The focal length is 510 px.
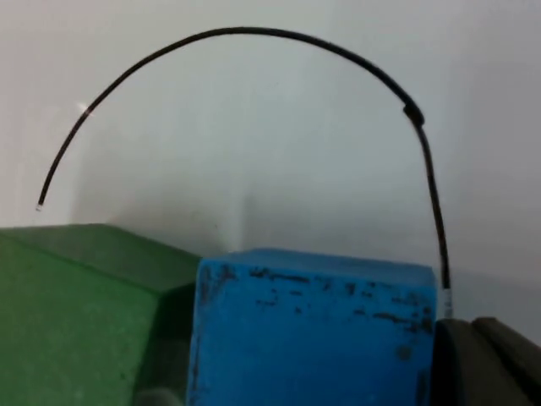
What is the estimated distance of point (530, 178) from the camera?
140 millimetres

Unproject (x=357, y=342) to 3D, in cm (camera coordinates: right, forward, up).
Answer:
(1.8, 10.3, -2.5)

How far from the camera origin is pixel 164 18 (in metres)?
0.17

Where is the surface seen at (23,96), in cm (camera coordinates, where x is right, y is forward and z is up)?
(-8.8, 18.6, 4.4)

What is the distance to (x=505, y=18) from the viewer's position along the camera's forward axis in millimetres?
143

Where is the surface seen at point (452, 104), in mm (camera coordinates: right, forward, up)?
(51, 146, 32)

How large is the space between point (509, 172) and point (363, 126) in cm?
4.2

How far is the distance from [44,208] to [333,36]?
11.4cm

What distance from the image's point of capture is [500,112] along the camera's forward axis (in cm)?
14.2

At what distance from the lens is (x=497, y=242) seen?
14.1cm

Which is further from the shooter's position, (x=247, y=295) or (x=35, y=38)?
(x=35, y=38)

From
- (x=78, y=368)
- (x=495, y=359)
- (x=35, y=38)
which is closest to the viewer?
(x=495, y=359)

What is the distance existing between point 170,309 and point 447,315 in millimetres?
76

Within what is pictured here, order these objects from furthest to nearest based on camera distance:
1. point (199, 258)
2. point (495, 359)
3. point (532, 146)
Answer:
point (199, 258), point (532, 146), point (495, 359)

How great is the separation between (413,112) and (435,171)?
0.70 inches

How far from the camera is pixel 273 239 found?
159mm

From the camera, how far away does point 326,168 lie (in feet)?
0.51

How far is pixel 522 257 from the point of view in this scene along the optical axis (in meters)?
0.14

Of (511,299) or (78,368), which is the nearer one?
(78,368)

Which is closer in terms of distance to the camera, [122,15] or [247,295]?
[247,295]

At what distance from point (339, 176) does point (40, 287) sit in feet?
0.28

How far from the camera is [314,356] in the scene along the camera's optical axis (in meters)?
0.10

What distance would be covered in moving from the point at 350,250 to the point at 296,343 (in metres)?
0.05
